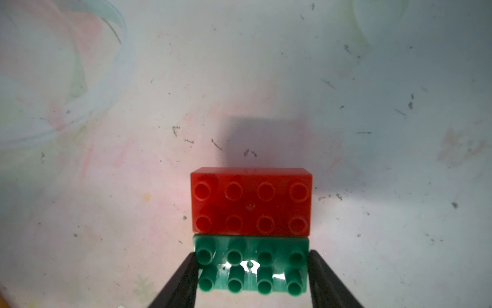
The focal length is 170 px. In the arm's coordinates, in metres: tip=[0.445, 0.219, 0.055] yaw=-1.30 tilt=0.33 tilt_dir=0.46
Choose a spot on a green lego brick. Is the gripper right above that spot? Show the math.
Green lego brick: at (262, 264)
Going straight down, the gripper lands at: (249, 258)
Error right in the image ≈ 0.006 m
Error up in the image ≈ 0.003 m
Image right, in the arm's axes = (cos(yaw), sin(yaw)) = (cos(-1.30), sin(-1.30)) = (0.267, -0.964)
Image up, in the arm's axes = (-sin(yaw), cos(yaw)) = (0.964, 0.267)
Move = error right · image right + error up · image up = 0.006 · (0.267, -0.964) + 0.003 · (0.964, 0.267) = (0.004, -0.005) m
Target = tip + move = (0.445, 0.219) + (0.004, -0.005) = (0.449, 0.214) m
Distance to move = √(0.004² + (-0.005)²) = 0.006 m
Lined up (within 0.02 m)? 0.006 < 0.02, so yes
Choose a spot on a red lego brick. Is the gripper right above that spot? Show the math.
Red lego brick: at (245, 201)
Going straight down, the gripper lands at: (249, 258)
Error right in the image ≈ -0.002 m
Error up in the image ≈ 0.033 m
Image right, in the arm's axes = (cos(yaw), sin(yaw)) = (cos(-1.30), sin(-1.30)) = (0.267, -0.964)
Image up, in the arm's axes = (-sin(yaw), cos(yaw)) = (0.964, 0.267)
Move = error right · image right + error up · image up = -0.002 · (0.267, -0.964) + 0.033 · (0.964, 0.267) = (0.031, 0.011) m
Target = tip + move = (0.445, 0.219) + (0.031, 0.011) = (0.476, 0.230) m
Distance to move = √(0.031² + 0.011²) = 0.033 m
Lined up (within 0.02 m)? 0.033 ≥ 0.02, so no
